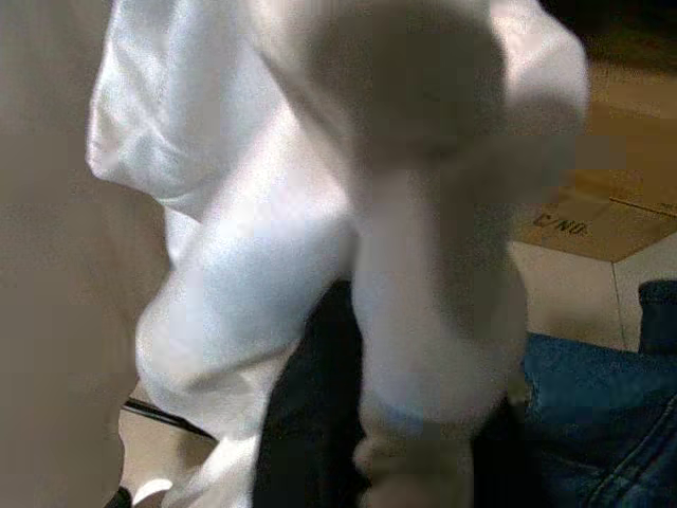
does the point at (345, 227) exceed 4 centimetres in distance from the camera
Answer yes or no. Yes.
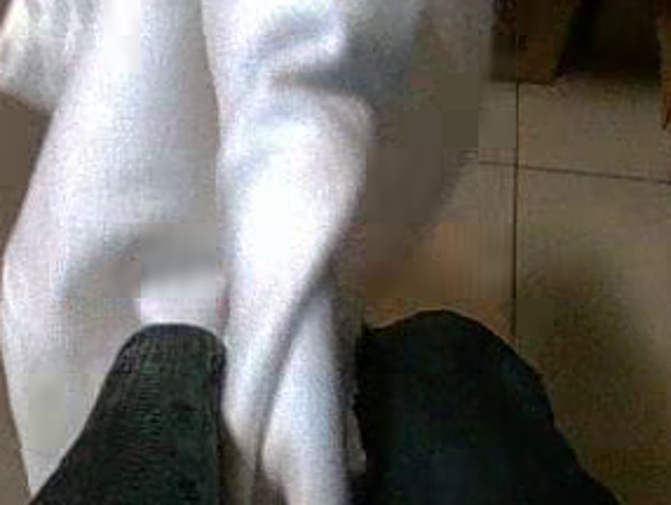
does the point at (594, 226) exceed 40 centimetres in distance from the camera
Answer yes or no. Yes.
